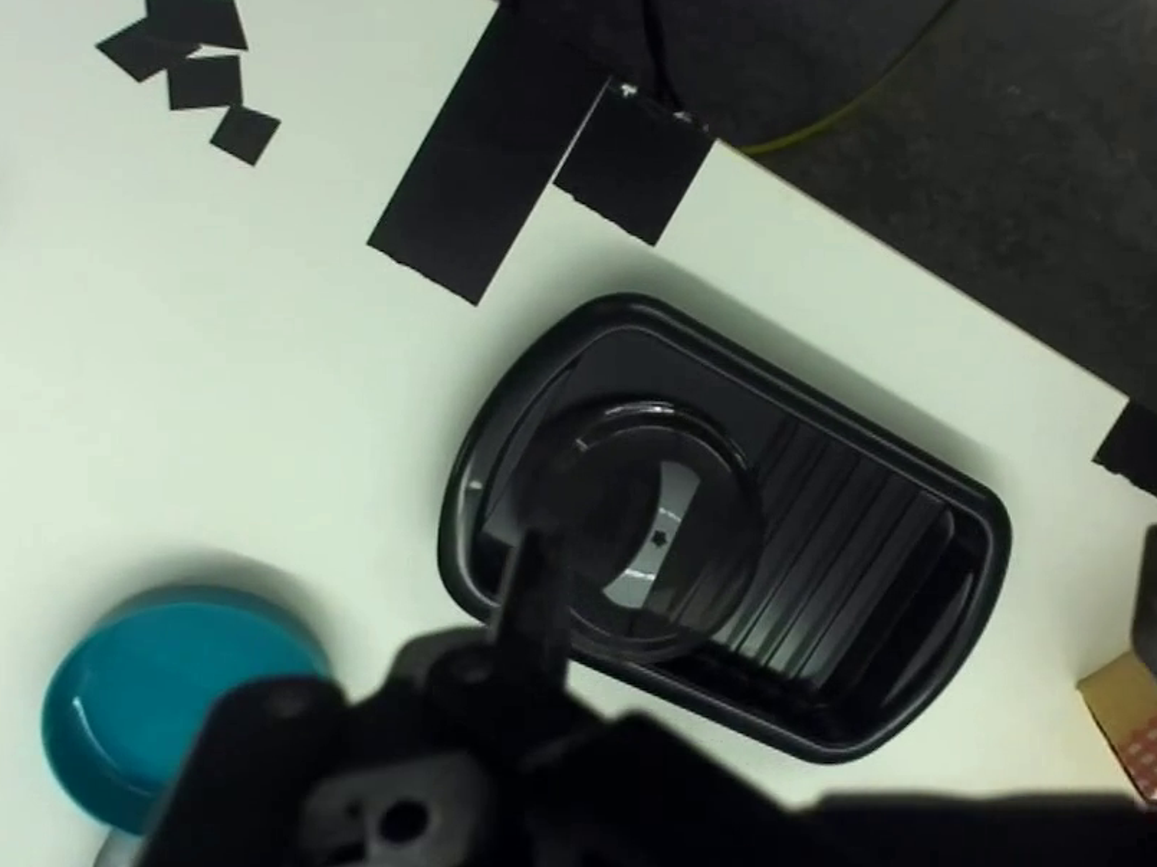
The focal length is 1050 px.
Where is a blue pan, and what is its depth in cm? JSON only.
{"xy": [167, 696], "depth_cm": 45.9}
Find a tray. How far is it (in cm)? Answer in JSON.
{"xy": [855, 538], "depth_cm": 47.8}
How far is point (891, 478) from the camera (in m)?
0.47
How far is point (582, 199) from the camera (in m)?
0.43
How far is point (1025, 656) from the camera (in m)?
0.52
